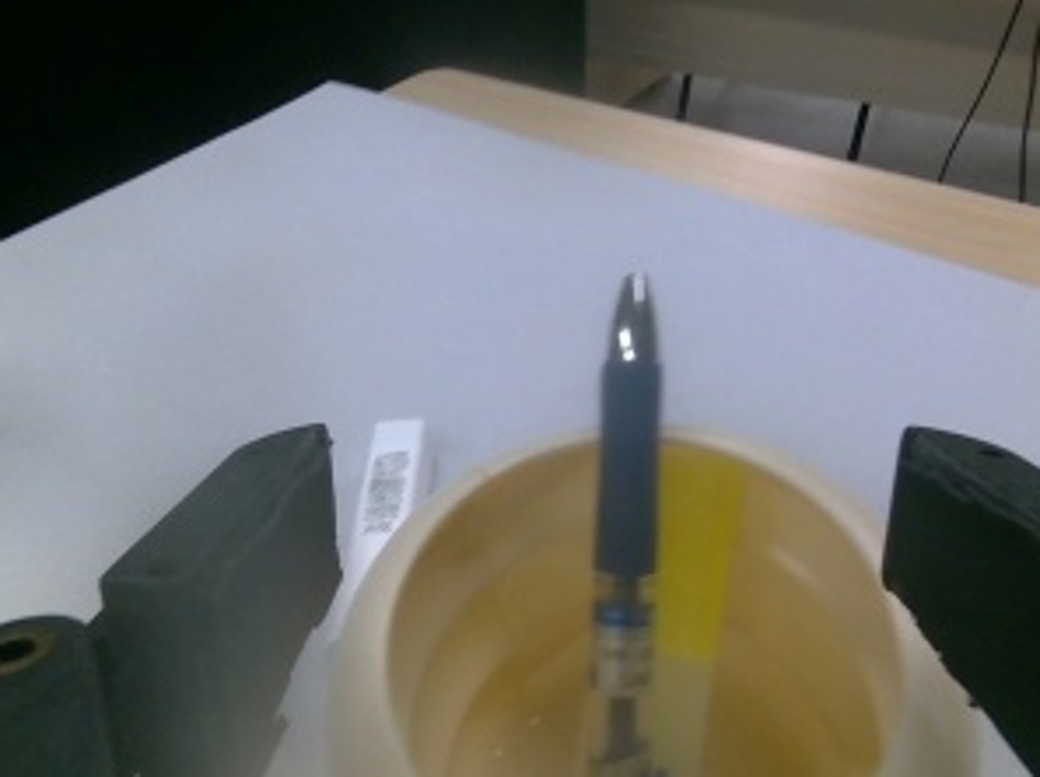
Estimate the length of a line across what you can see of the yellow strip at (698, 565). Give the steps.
Actual size ~ 5.9 cm
Edge pixels: (690, 761), (703, 453)
Apparent size = sqrt((703 - 690)**2 + (761 - 453)**2) = 308 px
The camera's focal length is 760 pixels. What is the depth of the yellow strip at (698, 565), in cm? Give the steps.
Depth = focal length * actual size / apparent size = 760 * 5.9 / 308 = 14.6 cm
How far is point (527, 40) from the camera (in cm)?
122.2
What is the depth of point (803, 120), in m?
1.855
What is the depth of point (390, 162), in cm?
46.2
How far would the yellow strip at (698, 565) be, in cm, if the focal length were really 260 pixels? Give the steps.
Depth = focal length * actual size / apparent size = 260 * 5.9 / 308 = 5.0 cm
